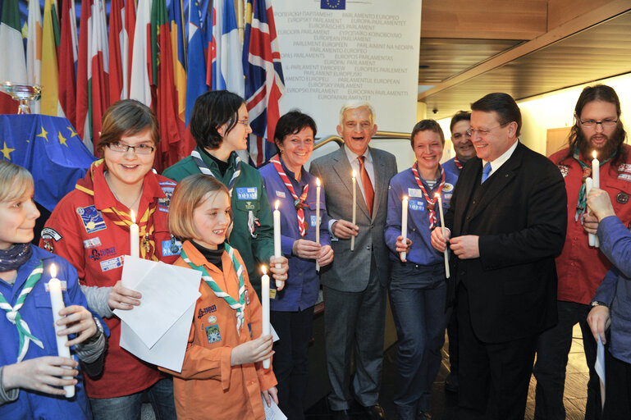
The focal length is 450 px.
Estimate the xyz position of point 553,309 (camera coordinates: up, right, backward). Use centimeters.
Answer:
(-55, 132, -248)

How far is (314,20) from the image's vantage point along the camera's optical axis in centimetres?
475

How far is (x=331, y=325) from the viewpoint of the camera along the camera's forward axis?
127 inches

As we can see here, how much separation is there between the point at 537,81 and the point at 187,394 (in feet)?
38.5

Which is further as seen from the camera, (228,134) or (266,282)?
(228,134)

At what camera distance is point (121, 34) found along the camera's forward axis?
4027 millimetres

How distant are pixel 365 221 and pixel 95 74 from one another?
104 inches

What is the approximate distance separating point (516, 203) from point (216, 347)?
170 cm

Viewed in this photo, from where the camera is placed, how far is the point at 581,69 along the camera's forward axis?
31.6 feet

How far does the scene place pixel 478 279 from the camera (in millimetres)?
2473

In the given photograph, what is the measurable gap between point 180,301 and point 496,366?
1.80 metres

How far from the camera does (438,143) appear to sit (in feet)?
10.2

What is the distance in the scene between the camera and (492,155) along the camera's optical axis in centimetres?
251

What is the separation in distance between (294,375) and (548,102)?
48.5 feet

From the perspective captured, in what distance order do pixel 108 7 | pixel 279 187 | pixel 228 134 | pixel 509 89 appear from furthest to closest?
pixel 509 89
pixel 108 7
pixel 279 187
pixel 228 134

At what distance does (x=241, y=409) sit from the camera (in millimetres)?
1838

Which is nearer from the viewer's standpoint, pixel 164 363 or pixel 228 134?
pixel 164 363

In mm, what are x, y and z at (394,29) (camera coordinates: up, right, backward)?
(1952, 854, -4859)

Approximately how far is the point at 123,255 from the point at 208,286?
362mm

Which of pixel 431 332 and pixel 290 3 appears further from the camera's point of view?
pixel 290 3

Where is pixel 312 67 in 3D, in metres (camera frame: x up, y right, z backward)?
(1.52, -0.03, -4.78)

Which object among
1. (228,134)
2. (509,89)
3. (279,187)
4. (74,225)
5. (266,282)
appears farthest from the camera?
(509,89)

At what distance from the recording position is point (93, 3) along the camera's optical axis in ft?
12.8
